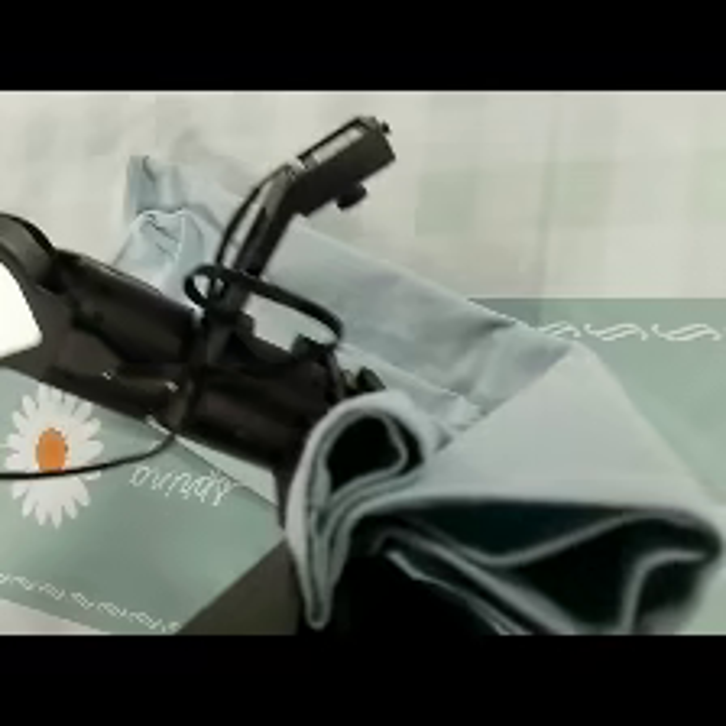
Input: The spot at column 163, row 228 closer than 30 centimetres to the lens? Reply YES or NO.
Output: NO
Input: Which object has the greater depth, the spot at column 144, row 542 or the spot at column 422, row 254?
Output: The spot at column 144, row 542
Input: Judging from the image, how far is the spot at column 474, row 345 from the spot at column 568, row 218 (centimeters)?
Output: 8.8 centimetres
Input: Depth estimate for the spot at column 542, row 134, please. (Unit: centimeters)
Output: 43.2 centimetres
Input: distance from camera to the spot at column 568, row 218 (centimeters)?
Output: 42.2 centimetres
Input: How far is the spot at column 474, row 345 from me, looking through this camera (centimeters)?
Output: 44.0 centimetres
